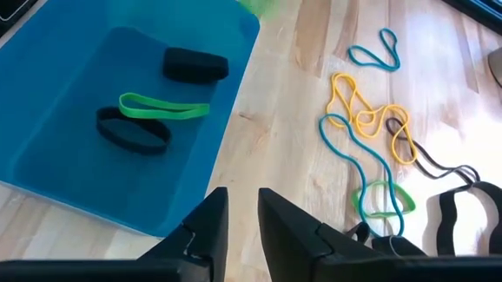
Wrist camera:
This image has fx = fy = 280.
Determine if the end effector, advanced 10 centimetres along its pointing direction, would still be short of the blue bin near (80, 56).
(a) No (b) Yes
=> b
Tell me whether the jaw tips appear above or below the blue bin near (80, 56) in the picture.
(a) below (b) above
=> a
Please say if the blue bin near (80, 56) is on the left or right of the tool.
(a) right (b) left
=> b
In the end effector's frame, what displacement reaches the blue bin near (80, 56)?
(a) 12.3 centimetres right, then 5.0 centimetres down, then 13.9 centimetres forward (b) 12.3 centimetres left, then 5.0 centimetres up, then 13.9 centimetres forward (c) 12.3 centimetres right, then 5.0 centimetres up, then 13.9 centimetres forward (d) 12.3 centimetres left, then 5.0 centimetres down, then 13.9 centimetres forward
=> b
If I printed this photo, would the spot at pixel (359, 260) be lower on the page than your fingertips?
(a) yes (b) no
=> a
